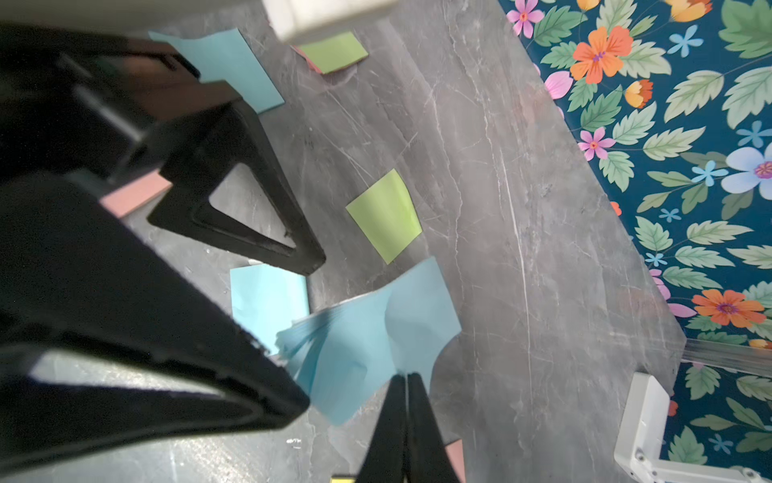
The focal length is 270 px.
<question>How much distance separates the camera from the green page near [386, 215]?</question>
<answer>30.4 centimeters</answer>
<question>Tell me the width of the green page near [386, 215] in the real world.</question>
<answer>6.9 centimeters</answer>
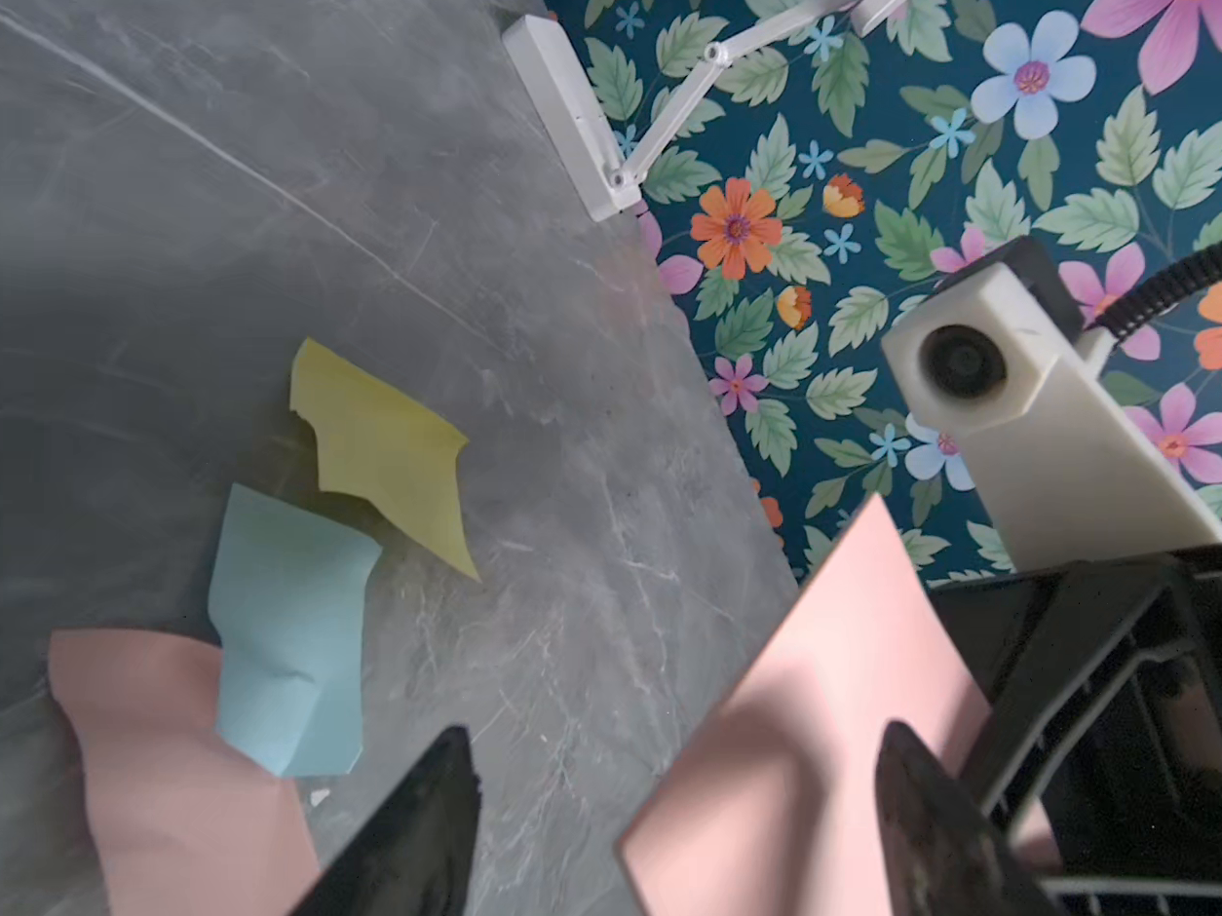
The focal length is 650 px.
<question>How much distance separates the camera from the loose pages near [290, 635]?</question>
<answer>19.7 centimeters</answer>
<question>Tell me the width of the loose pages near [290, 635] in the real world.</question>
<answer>4.3 centimeters</answer>
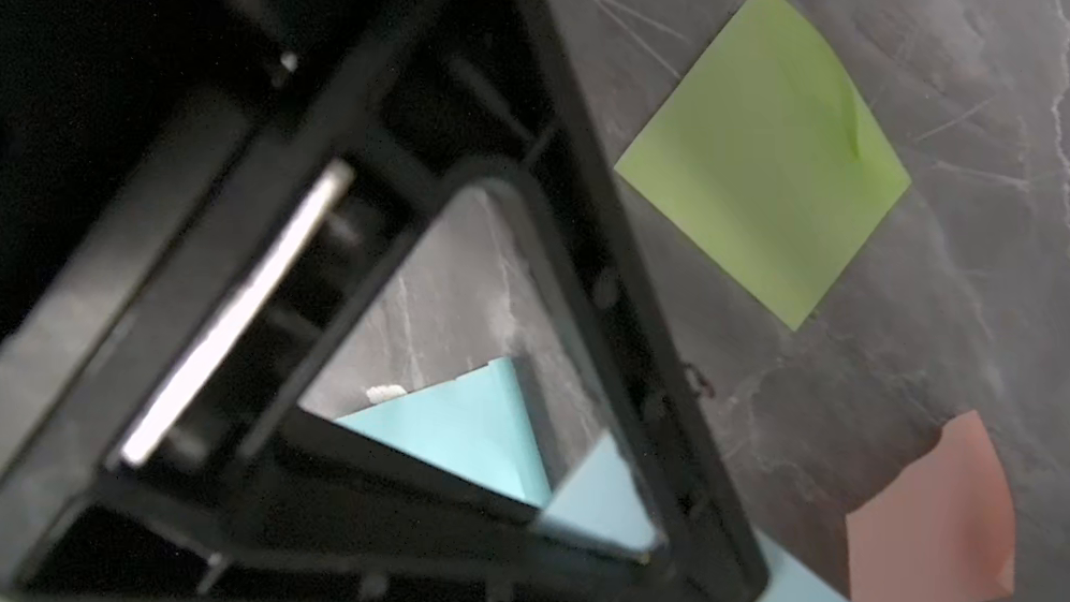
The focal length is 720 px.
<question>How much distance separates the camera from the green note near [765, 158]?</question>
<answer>22.7 centimeters</answer>
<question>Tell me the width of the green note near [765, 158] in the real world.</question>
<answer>7.5 centimeters</answer>
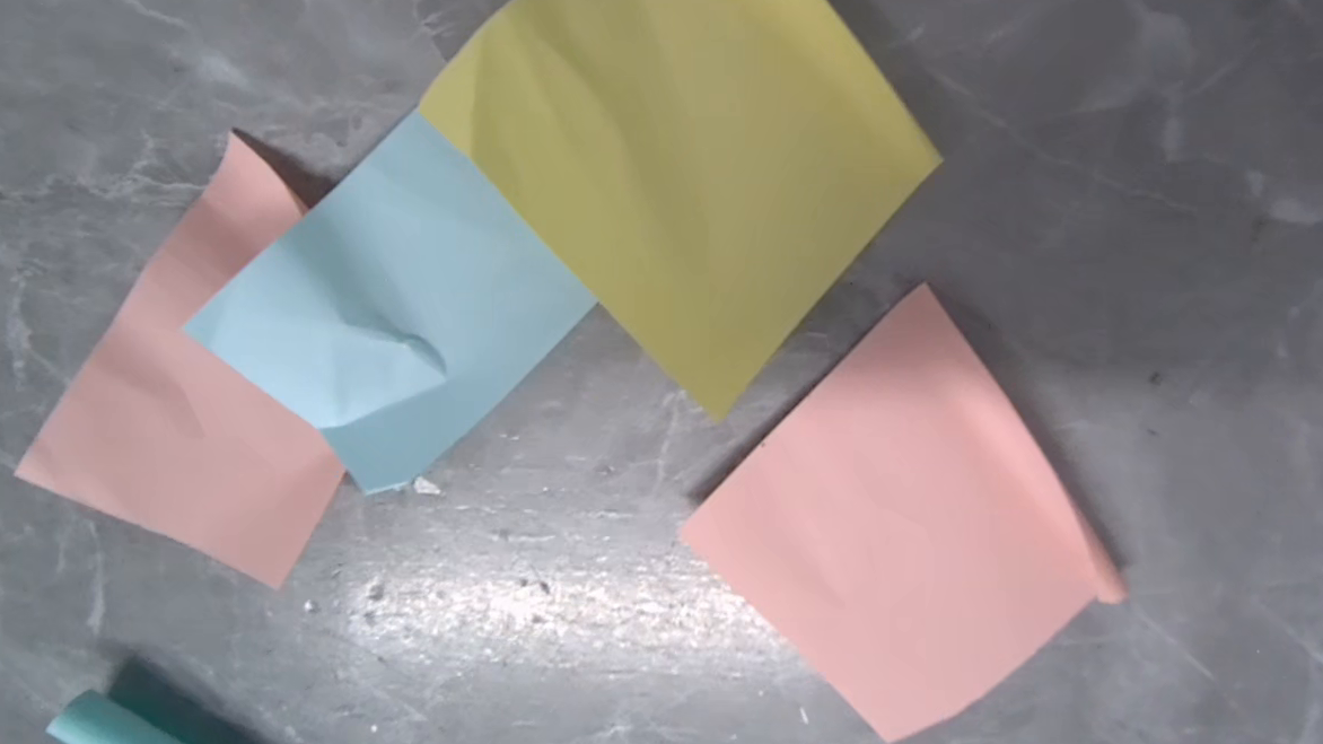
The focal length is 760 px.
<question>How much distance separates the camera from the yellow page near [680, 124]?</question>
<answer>14.9 centimeters</answer>
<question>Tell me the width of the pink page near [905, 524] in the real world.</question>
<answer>7.0 centimeters</answer>
